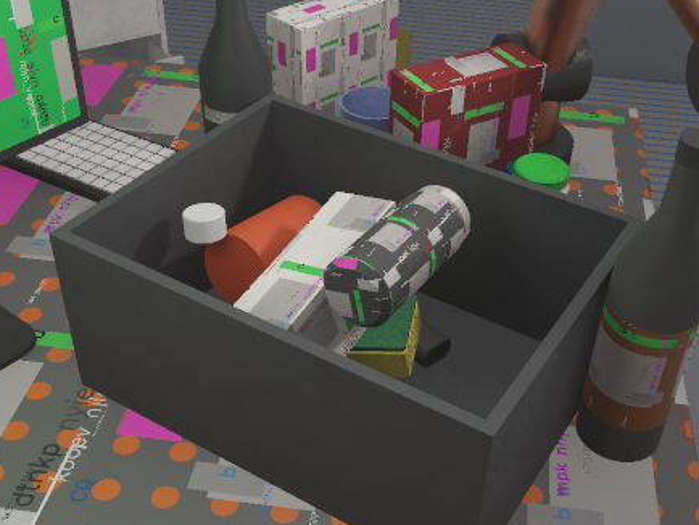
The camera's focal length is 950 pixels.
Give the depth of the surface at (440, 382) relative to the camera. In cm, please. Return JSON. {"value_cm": 88.8}
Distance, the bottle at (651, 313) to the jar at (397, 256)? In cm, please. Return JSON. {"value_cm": 20.2}
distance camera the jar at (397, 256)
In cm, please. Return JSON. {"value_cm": 75.8}
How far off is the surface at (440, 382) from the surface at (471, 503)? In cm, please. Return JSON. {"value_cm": 23.5}
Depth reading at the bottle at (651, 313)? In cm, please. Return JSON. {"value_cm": 71.7}
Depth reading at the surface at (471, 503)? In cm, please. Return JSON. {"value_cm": 66.0}
